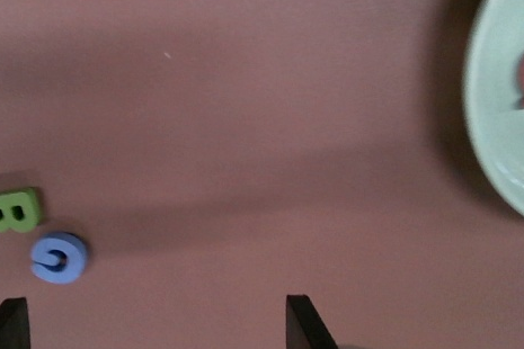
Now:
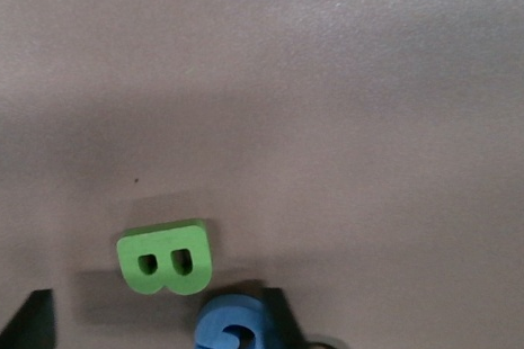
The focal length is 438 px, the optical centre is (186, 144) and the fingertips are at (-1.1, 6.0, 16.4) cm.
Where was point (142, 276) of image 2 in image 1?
out of view
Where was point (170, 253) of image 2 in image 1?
[10, 208]
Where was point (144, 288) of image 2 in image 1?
out of view
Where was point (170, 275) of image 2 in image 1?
[11, 220]
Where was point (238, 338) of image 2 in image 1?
[57, 257]
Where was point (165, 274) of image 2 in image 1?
[8, 220]
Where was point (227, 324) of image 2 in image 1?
[50, 249]
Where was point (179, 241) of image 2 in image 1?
[15, 201]
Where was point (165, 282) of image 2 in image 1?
[9, 224]
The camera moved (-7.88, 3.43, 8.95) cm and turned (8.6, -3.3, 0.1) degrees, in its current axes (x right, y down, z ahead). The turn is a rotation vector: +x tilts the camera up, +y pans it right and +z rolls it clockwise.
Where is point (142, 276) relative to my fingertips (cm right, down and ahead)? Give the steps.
Match in image 1: out of view, so can't triangulate
Estimated depth ≈ 15.2 cm
Right of the camera = (x − centre x) × depth ÷ focal length = (142 − 186) × 15.2 ÷ 438 = -1.5 cm
Down from the camera = (y − centre y) × depth ÷ focal length = (276 − 144) × 15.2 ÷ 438 = 4.6 cm
Offset = (right, down, depth) − fingertips = (-1.5, 4.6, 15.2) − (-1.1, 6.0, 16.4) = (-0.4, -1.4, -1.2) cm
Between the fingers? maybe
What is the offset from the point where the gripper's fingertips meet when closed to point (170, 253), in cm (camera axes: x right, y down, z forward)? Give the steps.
Match in image 1: (10, 208)
Lens distortion: small
With the camera's turn undone = (10, 208) rotated by (-8.6, 3.3, -0.1) degrees = (34, 275)
Parallax in x = 34 − 170 = -136 px
Pixels from centre = 34 − 186 = -152 px
Depth = (focal length × move right − pixels from centre × move ahead) ÷ parallax = (438 × (-7.88) − (-152) × 8.95) ÷ (-136) = (-3451.44 − (-1360.4)) ÷ (-136) = -2091.04 ÷ (-136) = 15.4 cm
Right of the camera = (x − centre x) × depth ÷ focal length = (170 − 186) × 15.4 ÷ 438 = -0.6 cm
Down from the camera = (y − centre y) × depth ÷ focal length = (253 − 144) × 15.4 ÷ 438 = 3.8 cm
Offset = (right, down, depth) − fingertips = (-0.6, 3.8, 15.4) − (-1.1, 6.0, 16.4) = (0.5, -2.2, -1.0) cm
Between the fingers? no
